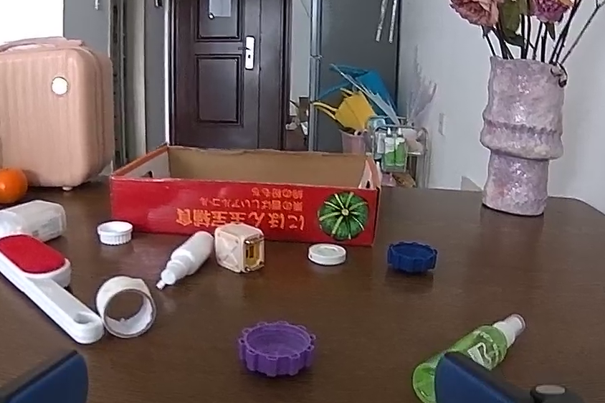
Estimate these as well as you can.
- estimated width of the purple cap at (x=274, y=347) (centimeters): 5
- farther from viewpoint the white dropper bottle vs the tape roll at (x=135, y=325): white dropper bottle
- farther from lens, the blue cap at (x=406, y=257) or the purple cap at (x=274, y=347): blue cap
